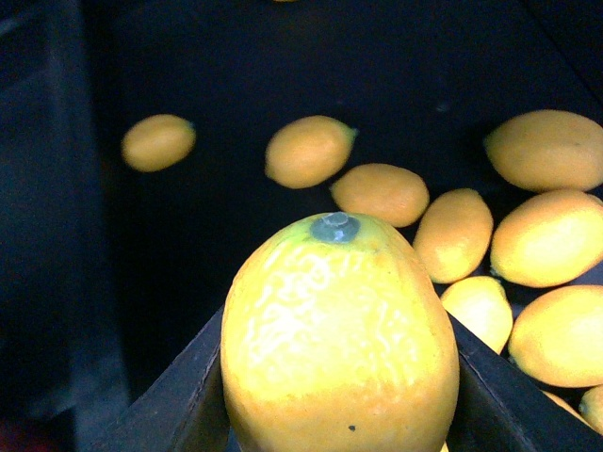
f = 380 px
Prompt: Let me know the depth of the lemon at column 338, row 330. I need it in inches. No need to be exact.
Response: 3in.

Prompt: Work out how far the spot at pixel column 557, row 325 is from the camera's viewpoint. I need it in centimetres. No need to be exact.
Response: 25cm.

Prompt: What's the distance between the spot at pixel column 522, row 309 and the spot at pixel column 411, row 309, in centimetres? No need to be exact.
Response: 26cm.

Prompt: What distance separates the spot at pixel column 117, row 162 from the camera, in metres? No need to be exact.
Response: 0.42m.

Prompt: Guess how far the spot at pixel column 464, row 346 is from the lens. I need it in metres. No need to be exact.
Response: 0.08m.

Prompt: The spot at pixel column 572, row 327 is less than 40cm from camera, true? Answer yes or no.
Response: Yes.

